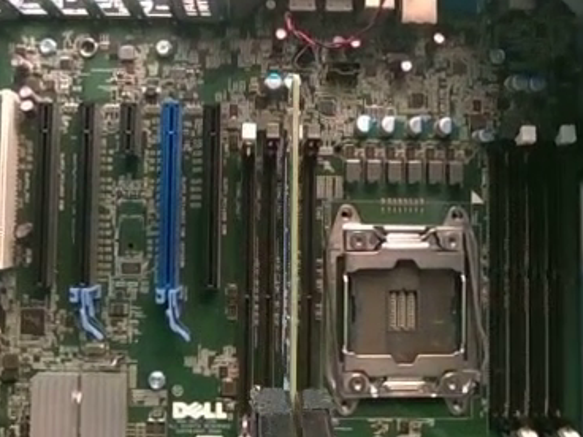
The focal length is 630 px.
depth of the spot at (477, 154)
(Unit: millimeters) roughly 322 mm
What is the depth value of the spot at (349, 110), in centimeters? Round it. roughly 32 cm
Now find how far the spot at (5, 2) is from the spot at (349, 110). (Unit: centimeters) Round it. roughly 17 cm
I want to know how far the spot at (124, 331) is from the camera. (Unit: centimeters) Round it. roughly 31 cm
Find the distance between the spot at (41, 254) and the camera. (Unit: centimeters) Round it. roughly 30 cm
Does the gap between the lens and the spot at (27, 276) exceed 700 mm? no
